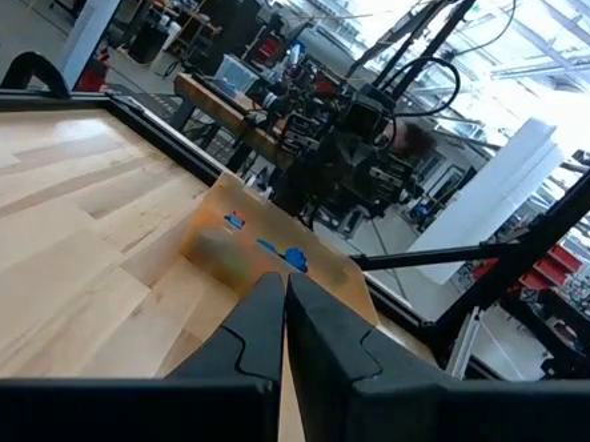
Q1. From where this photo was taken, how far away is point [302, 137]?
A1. About 0.605 metres

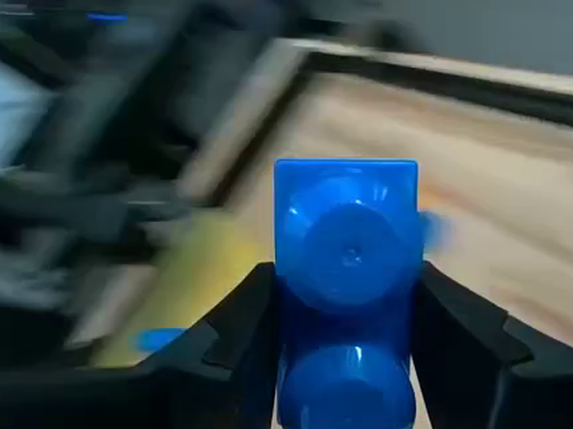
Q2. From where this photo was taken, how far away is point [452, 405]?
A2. About 0.075 metres

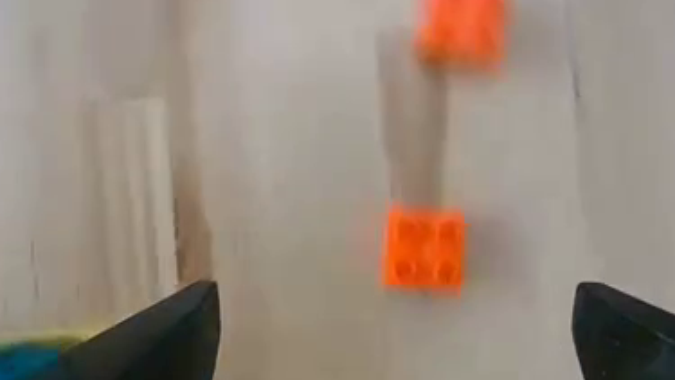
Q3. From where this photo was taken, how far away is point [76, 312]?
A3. About 0.261 metres

